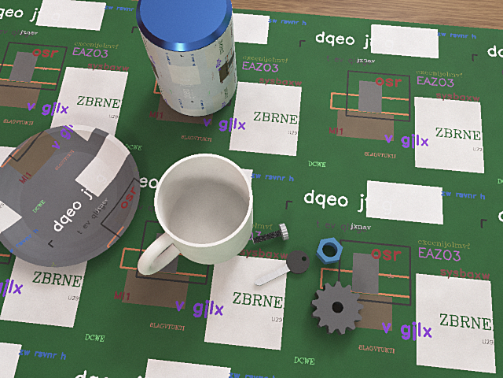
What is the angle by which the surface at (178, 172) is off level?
Roughly 90°

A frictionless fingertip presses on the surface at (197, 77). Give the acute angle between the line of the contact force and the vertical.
Roughly 90°

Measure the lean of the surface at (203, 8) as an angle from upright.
Roughly 90°

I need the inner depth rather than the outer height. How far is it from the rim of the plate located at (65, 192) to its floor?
Roughly 0.009 m

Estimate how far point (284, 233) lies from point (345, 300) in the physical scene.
Roughly 0.073 m

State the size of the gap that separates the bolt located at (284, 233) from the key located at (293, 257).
Roughly 0.011 m

